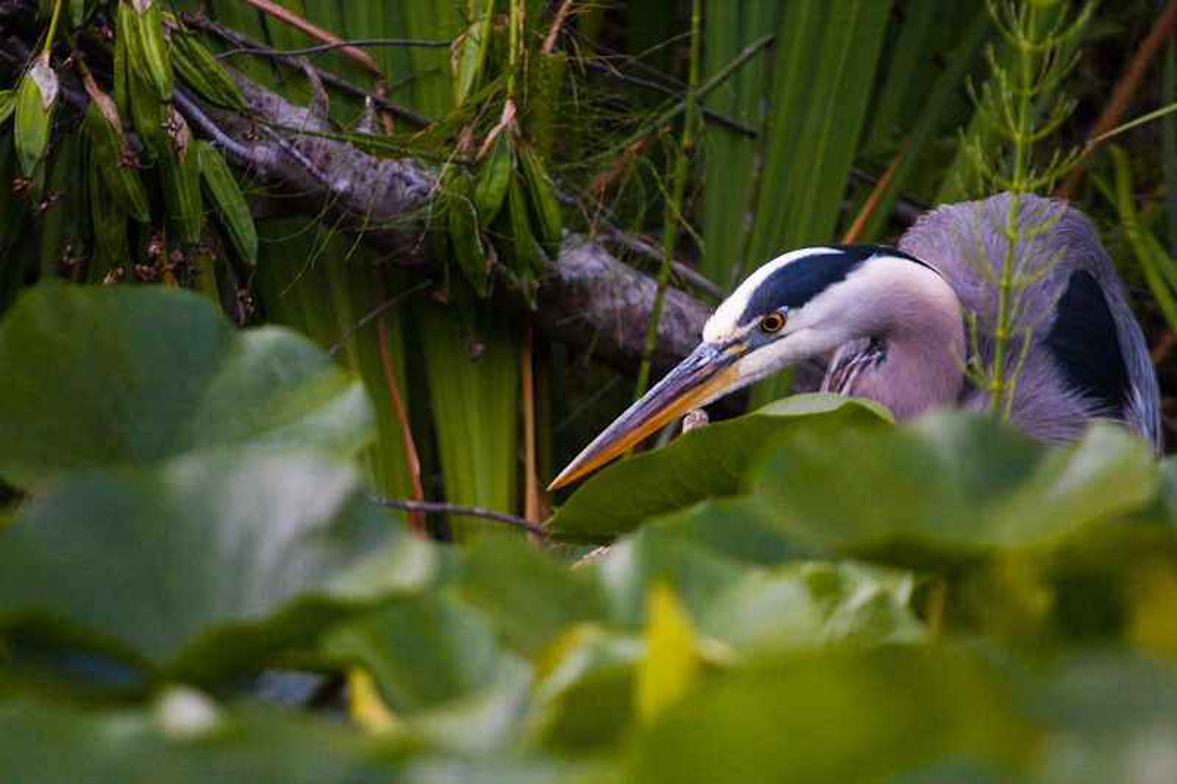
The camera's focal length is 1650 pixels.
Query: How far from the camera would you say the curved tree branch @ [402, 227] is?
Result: about 93.3 centimetres
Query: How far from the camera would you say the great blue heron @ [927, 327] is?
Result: about 98.8 centimetres
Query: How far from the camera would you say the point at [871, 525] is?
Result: about 49.4 centimetres
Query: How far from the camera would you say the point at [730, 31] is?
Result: about 103.5 centimetres
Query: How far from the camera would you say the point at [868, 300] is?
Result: about 97.9 centimetres
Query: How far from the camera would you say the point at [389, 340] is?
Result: about 96.9 centimetres
